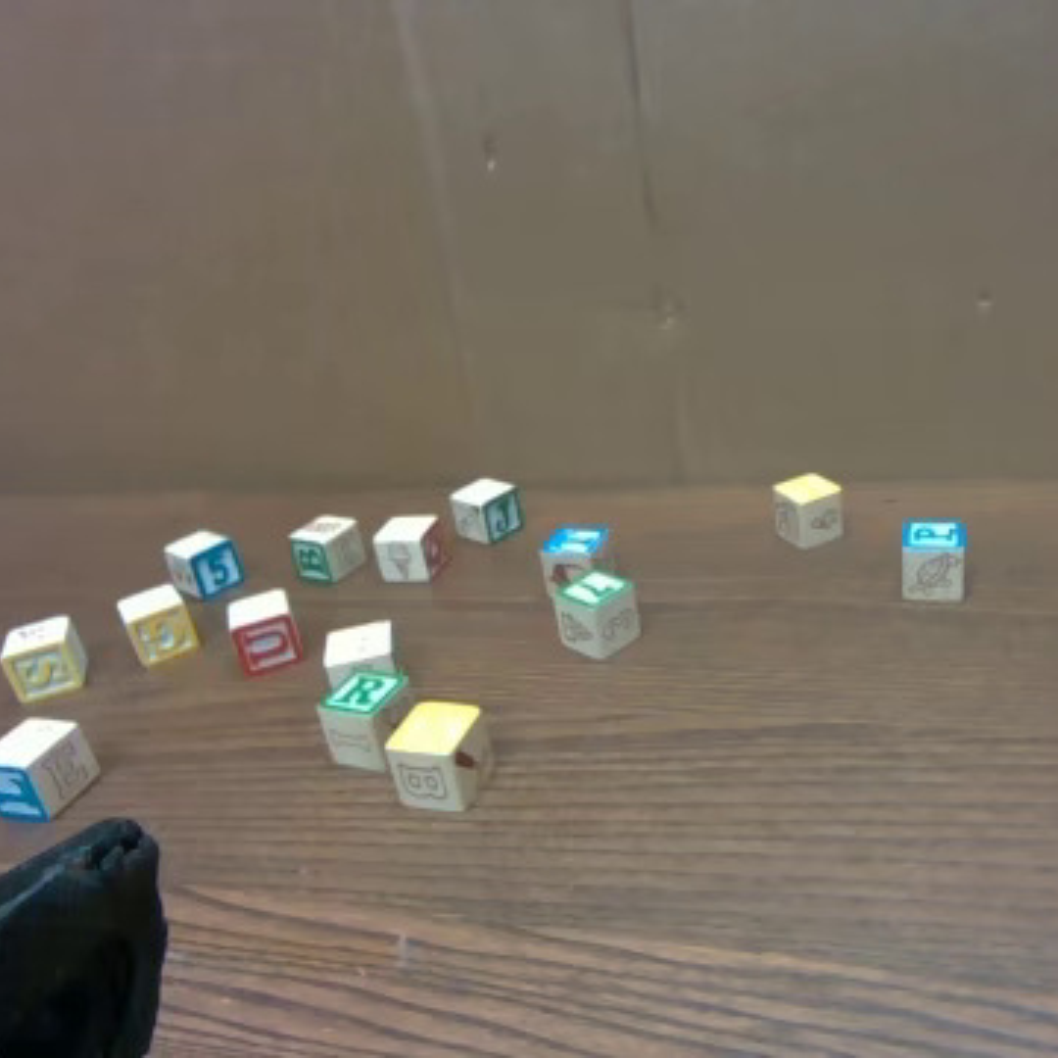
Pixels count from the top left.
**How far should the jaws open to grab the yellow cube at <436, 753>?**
Roughly 3.9 cm.

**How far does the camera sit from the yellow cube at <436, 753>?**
It's roughly 37.0 cm from the lens.

